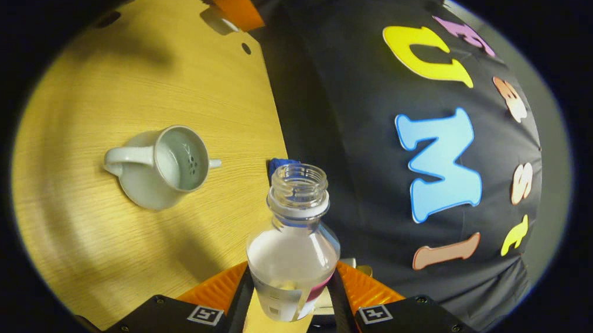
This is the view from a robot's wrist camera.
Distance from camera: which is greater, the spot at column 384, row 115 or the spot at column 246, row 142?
The spot at column 384, row 115.
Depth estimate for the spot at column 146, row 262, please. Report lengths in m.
Roughly 0.123 m.
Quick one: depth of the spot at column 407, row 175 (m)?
Roughly 0.445 m.
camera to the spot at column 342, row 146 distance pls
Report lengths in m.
Roughly 0.491 m.
